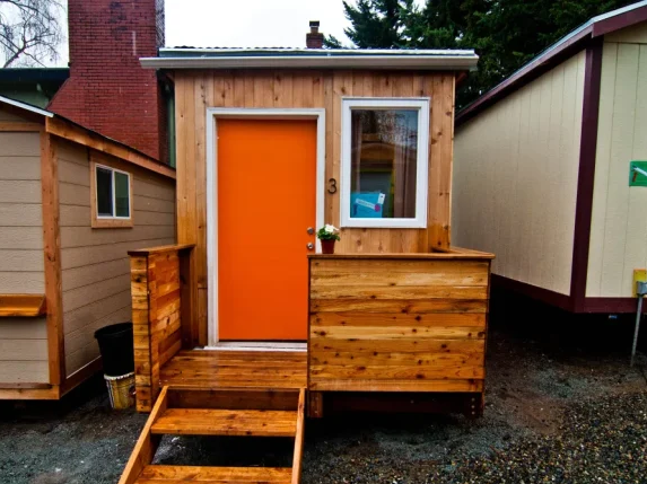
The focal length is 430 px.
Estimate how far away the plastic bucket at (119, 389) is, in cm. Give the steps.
Endpoints: (119, 375), (119, 410)
Physical size ≈ 30.0 cm
Size in pixels = 410 - 375 = 35 px
Distance from the camera = focal length × physical size / size in pixels = 430 × 30.0 / 35 = 368.6 cm
